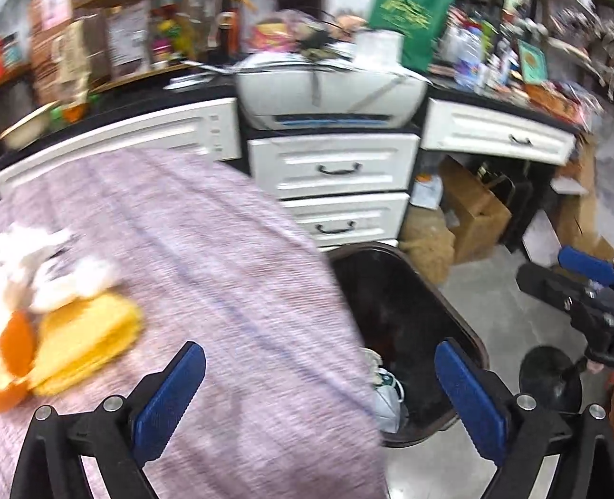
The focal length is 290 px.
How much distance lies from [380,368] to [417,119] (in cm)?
63.9

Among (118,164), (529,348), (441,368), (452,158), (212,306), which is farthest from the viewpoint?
(452,158)

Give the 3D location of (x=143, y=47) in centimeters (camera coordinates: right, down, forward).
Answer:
(-45.3, -55.5, 56.0)

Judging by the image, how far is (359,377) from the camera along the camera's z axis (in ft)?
0.511

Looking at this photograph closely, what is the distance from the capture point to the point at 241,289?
20.3cm

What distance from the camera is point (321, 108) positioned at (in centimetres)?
57.1

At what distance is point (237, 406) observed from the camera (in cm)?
14.2

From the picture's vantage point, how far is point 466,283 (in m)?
1.103

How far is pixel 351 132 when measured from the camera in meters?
0.662

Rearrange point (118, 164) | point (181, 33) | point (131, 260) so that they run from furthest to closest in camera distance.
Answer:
point (181, 33) > point (118, 164) > point (131, 260)

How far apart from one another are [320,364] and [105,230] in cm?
25.2

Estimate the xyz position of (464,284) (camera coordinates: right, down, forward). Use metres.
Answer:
(0.663, 0.143, 1.099)

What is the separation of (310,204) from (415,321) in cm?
43.2

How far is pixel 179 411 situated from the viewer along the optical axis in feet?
0.272

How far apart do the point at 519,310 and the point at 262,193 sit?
123.6 centimetres

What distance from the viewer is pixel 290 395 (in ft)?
0.486

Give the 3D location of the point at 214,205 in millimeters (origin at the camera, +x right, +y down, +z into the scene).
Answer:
(-91, -43, 274)

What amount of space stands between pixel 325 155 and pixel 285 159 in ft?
0.326

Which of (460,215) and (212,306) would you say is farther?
(460,215)

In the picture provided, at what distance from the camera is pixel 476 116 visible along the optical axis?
66.5 cm

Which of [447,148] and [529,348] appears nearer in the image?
[447,148]

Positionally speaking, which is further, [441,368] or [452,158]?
[452,158]
